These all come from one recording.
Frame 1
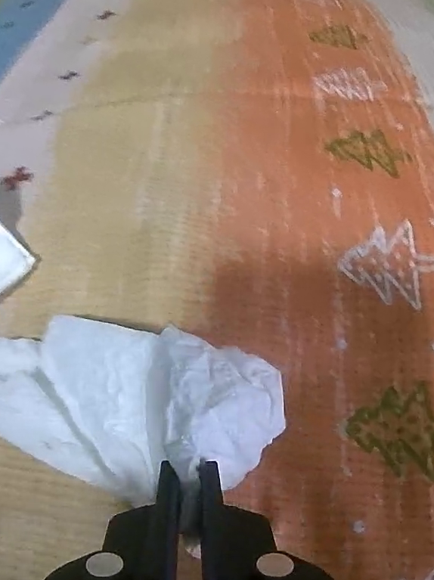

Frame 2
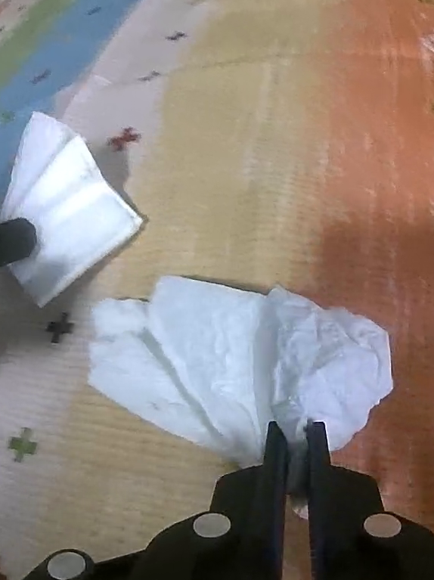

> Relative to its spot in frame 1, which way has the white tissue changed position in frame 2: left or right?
Right.
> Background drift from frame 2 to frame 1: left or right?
Left.
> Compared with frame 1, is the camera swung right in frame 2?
No.
